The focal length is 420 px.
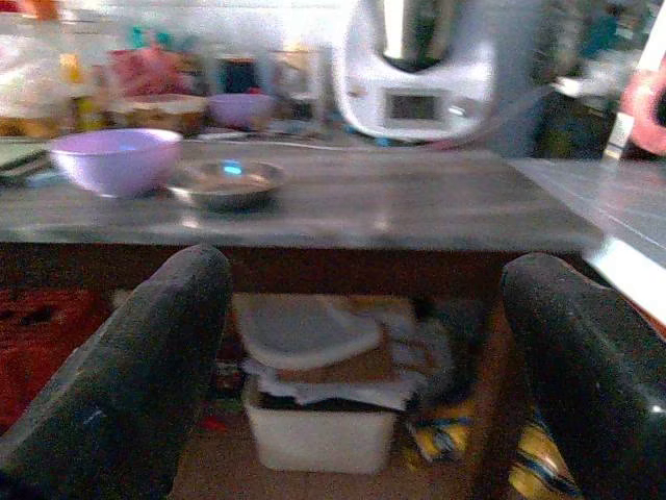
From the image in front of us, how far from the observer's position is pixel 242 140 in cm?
80.4

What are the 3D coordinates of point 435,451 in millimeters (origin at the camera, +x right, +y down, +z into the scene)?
(219, 447, 898)

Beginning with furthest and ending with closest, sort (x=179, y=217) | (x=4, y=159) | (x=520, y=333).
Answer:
1. (x=4, y=159)
2. (x=179, y=217)
3. (x=520, y=333)

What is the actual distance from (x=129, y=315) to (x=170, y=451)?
24mm

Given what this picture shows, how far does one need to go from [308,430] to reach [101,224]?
0.62 meters

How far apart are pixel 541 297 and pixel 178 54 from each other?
94.3 cm

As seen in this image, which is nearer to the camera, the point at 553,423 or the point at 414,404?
the point at 553,423

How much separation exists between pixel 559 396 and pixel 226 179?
489 mm

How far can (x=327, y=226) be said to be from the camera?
1.416 feet

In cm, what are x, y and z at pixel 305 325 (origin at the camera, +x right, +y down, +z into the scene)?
(-6.3, 18.3, 94.0)

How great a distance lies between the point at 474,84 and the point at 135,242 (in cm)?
61.8

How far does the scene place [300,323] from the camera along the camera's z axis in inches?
37.30

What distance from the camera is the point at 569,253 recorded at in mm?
410

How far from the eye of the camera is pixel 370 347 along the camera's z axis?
908 mm

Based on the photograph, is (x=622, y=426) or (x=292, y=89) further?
(x=292, y=89)

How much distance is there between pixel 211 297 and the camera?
8.8 cm

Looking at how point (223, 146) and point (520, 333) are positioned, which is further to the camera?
point (223, 146)

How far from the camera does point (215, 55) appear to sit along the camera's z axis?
37.83 inches

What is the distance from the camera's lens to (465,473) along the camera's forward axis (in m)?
0.64

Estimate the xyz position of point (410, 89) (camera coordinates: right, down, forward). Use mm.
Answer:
(139, -279, 757)

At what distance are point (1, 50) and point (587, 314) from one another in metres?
0.95

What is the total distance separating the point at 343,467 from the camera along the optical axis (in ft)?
3.04

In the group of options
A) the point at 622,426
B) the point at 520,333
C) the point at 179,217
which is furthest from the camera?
the point at 179,217
